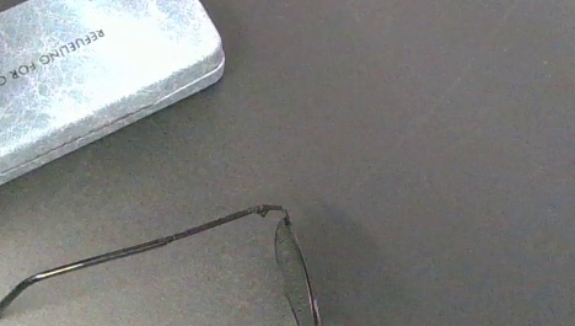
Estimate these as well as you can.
(1) Give me the depth of point (229, 316).
Solution: 24.2 centimetres.
(2) Checking: how far is point (537, 30) from point (122, 292)?
Solution: 26.6 centimetres.
(3) Has point (431, 191) got more than 10 centimetres of space between it and the camera? (yes/no)
Solution: Yes.
(4) Using depth, how far is point (229, 316) from point (118, 54)?
Solution: 13.0 centimetres.
(5) Could you tell me how far apart point (194, 257) and point (235, 147) really are?
Solution: 5.8 centimetres.
